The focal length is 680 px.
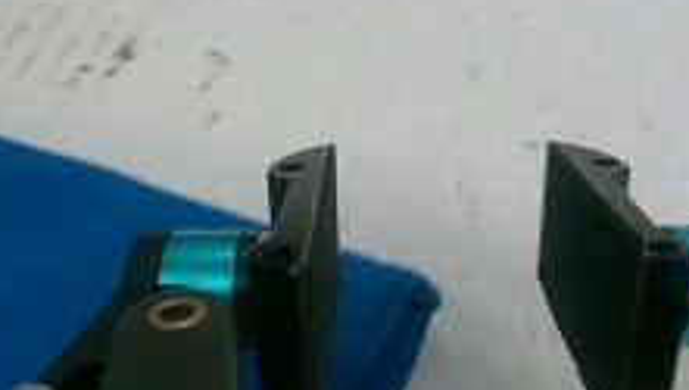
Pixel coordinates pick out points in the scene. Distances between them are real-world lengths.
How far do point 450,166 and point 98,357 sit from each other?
0.342ft

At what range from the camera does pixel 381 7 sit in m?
0.195

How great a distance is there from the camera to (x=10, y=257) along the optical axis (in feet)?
0.567

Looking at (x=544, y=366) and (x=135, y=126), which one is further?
(x=135, y=126)

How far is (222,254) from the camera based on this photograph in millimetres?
86

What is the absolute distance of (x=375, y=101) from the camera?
0.177 meters

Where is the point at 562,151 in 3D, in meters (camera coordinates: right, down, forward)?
(0.034, -0.007, 0.104)

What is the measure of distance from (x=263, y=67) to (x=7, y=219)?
78 mm

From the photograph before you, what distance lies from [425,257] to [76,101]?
117 mm

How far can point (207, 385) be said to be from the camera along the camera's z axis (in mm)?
61

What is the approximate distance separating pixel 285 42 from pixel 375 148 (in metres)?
0.049

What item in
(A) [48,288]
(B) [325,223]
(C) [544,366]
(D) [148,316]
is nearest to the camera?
(D) [148,316]

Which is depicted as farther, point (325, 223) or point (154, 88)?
point (154, 88)

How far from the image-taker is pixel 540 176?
0.507ft

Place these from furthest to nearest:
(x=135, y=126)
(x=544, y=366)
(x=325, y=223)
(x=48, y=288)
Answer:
(x=135, y=126) > (x=48, y=288) > (x=544, y=366) > (x=325, y=223)

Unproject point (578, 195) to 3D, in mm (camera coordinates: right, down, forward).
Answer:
(34, 0, 96)

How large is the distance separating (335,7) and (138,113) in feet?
0.209

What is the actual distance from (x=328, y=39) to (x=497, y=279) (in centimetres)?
8.7

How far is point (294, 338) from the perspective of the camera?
0.080m

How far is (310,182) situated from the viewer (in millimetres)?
99

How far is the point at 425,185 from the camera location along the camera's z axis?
16.0 centimetres

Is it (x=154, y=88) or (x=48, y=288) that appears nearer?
(x=48, y=288)

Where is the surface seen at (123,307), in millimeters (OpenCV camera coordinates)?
(-26, 13, 81)
